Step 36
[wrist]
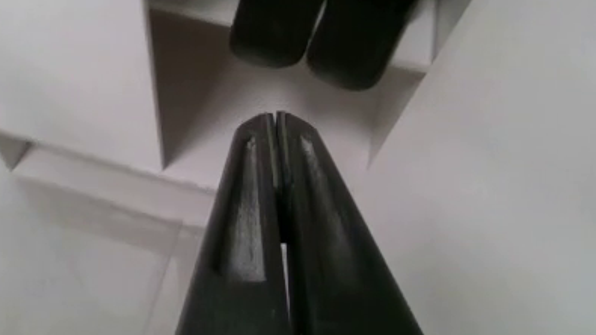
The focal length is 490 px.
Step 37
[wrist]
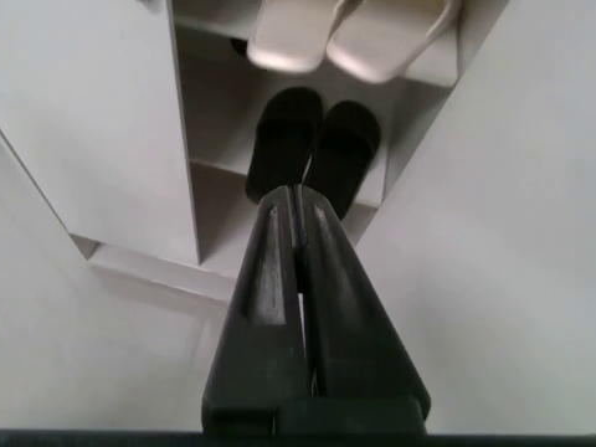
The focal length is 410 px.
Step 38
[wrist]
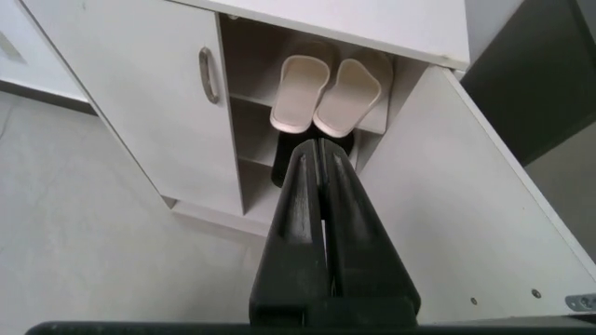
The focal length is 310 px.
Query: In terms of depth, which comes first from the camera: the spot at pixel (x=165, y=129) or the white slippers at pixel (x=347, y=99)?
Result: white slippers at pixel (x=347, y=99)
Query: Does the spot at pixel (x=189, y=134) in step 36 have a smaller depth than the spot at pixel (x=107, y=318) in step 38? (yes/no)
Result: Yes.
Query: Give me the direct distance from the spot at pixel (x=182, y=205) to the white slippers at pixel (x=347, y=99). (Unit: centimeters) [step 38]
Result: 71.8
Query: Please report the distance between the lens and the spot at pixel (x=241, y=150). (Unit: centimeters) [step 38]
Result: 76.7
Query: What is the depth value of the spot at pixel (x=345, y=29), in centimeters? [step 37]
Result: 42.0
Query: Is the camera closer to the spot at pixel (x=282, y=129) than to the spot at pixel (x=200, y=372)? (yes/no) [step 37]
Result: Yes.
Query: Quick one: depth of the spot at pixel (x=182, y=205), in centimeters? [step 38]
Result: 102.3
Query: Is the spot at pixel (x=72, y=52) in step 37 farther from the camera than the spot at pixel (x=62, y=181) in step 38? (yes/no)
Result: No.
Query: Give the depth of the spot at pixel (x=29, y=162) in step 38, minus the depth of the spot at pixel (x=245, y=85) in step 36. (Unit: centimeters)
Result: 33.9
